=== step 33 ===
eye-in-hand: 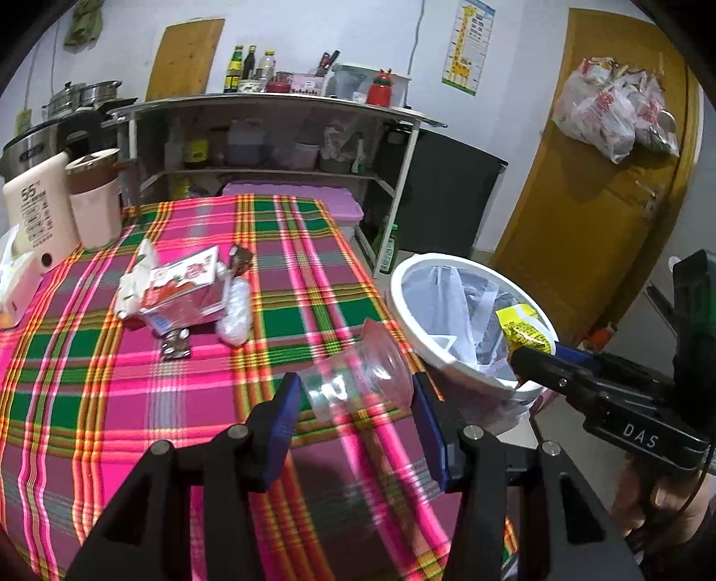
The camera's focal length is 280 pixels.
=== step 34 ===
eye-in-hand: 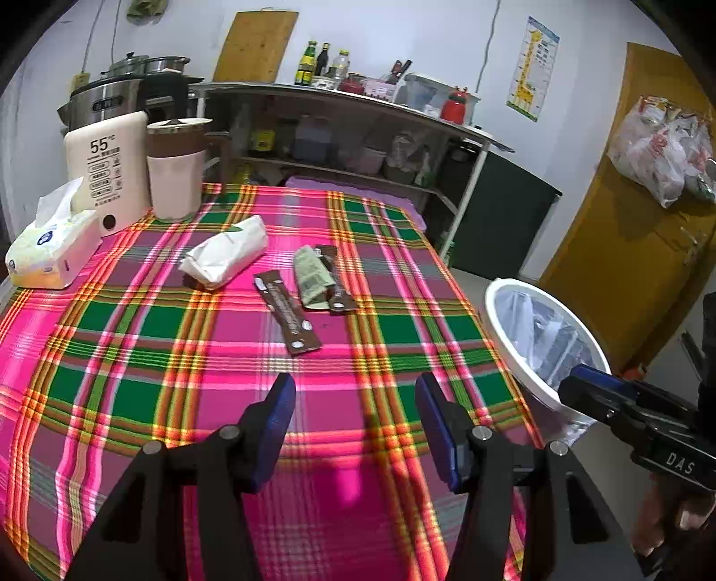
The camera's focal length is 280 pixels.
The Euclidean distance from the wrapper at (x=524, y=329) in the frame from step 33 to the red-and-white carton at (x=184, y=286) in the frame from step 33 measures 239 mm.
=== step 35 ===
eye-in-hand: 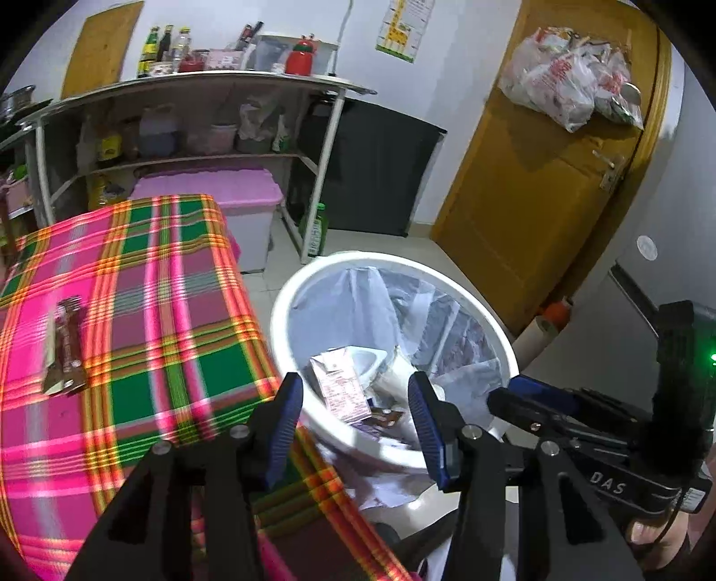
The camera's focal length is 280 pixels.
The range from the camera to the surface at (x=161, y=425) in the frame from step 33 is 145 mm.
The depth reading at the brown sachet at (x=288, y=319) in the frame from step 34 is 215 mm.
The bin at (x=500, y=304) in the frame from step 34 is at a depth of 369 mm.
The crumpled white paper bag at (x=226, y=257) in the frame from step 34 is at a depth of 224 mm.
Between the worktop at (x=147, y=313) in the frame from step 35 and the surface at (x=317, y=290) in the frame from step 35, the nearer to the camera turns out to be the worktop at (x=147, y=313) in the frame from step 35.
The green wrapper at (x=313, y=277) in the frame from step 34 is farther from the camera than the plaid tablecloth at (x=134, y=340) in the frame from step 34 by 79 mm.
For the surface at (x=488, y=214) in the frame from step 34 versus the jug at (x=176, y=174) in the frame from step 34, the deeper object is the surface at (x=488, y=214) in the frame from step 34.
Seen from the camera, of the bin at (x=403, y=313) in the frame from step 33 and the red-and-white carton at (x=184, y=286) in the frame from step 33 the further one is the bin.
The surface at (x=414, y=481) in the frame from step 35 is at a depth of 202 mm.
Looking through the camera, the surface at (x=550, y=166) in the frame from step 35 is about 858 mm away.
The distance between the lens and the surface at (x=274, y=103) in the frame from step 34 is 883 mm.
